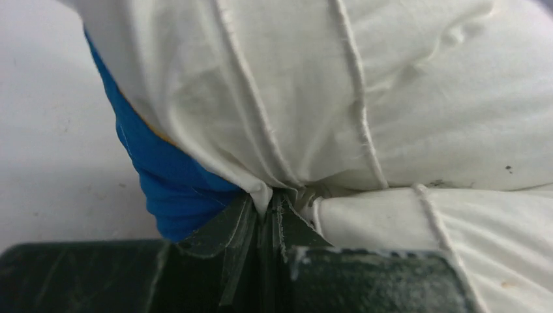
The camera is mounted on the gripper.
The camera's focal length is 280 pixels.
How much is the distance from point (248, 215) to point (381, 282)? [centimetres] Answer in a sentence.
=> Taking depth into account, point (248, 215) and point (381, 282) are 7.5 centimetres apart.
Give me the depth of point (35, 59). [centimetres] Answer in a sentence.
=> The camera is separated from point (35, 59) by 47.2 centimetres.
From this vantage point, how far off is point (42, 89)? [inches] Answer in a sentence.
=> Along the camera's viewing axis, point (42, 89) is 18.1 inches out.
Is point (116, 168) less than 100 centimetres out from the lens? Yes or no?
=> Yes
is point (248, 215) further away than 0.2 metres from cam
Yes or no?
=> No
